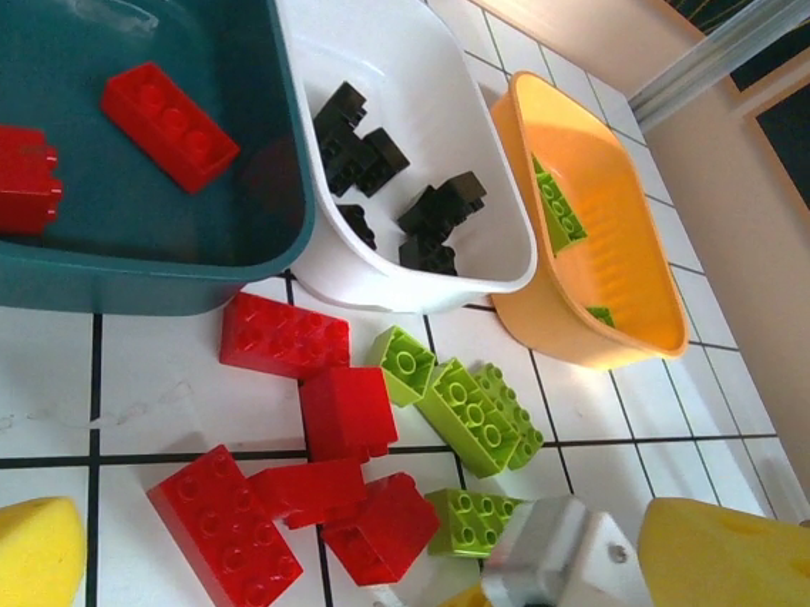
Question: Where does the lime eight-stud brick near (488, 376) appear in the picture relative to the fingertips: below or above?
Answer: above

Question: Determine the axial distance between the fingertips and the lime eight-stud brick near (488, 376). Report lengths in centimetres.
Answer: 23.9 centimetres

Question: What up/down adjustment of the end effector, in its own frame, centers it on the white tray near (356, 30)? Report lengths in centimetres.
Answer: 7.9 centimetres up

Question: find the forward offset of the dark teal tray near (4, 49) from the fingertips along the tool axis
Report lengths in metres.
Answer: 0.233 metres

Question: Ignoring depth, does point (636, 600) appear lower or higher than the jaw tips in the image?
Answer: lower

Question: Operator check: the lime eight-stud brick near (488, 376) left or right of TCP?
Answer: right

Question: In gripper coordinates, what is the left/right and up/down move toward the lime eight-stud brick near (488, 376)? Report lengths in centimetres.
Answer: 8.5 centimetres to the right, 12.1 centimetres down

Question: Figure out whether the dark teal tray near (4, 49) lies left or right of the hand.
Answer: left

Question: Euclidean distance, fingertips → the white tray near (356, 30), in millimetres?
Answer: 406 millimetres

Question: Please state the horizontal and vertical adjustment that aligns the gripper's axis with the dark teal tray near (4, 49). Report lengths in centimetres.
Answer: 17.2 centimetres to the left, 7.0 centimetres up

